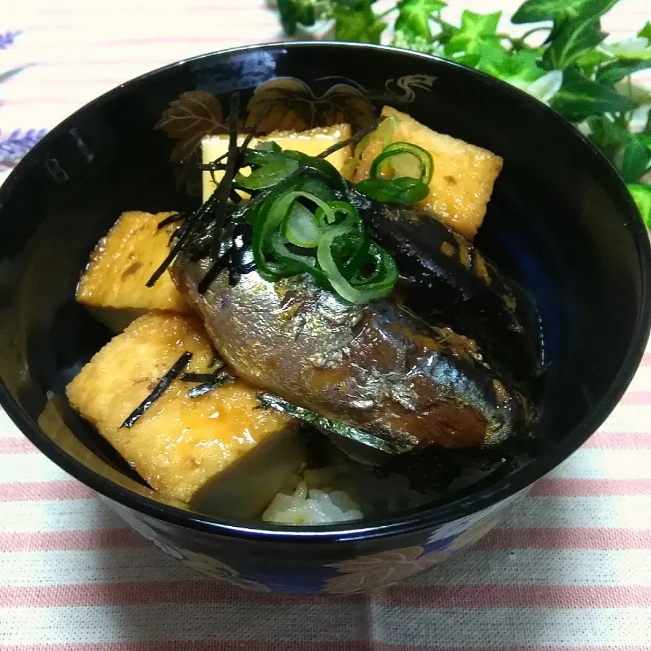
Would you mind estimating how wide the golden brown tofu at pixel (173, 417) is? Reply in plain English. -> I'd say 39 mm.
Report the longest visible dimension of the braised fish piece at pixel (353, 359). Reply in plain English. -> It comes to about 80 mm.
